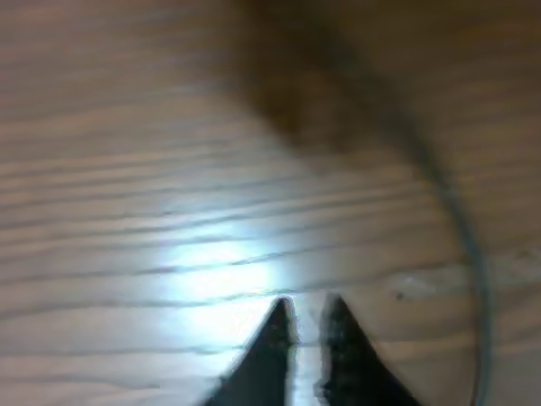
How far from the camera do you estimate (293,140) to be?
0.132m

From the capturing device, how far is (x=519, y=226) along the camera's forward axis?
0.142 meters

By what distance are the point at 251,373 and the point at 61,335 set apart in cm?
13.8

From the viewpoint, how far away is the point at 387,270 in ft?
0.492

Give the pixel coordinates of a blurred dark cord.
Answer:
(457, 226)

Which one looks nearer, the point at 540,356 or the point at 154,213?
the point at 154,213

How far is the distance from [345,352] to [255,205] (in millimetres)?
83

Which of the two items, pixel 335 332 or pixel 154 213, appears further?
pixel 154 213

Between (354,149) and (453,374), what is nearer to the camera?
(354,149)

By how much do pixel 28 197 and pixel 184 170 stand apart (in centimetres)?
5.9

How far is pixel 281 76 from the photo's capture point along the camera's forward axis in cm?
12.5

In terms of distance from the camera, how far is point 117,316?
0.526ft

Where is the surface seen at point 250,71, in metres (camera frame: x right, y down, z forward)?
(-0.006, -0.044, 0.124)

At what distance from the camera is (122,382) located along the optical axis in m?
0.173

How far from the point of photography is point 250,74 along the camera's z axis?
0.125 metres

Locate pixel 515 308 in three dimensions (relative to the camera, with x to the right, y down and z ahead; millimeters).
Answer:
(111, 48, 155)

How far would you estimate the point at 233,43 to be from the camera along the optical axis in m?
0.122

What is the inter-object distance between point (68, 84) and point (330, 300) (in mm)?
127
